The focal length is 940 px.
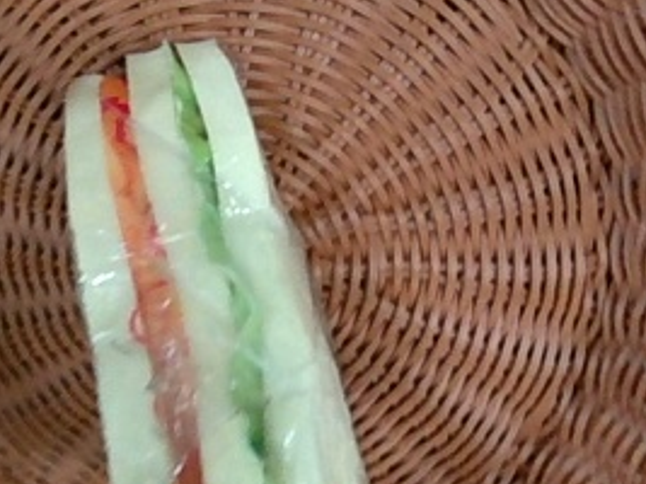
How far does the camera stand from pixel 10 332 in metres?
0.294

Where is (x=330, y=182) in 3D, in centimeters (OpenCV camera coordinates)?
(0.2, -1.8, 27.6)

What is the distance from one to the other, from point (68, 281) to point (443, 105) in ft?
0.411

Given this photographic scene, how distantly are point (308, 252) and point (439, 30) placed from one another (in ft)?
0.246

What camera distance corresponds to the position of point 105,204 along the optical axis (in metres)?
0.222

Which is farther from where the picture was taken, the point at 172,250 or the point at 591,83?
the point at 591,83

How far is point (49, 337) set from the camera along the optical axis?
11.54 inches

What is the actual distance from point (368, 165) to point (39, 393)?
0.419 ft

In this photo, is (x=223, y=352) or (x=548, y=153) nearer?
(x=223, y=352)

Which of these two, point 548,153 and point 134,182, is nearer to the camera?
point 134,182

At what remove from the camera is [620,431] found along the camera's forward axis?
27.2cm

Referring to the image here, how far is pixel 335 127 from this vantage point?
273mm

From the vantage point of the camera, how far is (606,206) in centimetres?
27.7

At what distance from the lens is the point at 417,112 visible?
0.268 m

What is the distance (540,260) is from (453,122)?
0.160 ft

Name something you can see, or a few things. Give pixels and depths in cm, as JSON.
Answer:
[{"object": "sandwich", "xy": [214, 352], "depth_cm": 20.5}, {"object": "basket", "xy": [584, 42], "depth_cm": 26.0}]

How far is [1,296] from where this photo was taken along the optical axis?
0.292 meters

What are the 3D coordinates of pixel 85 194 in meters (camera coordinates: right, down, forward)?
(-0.057, -0.011, 0.225)
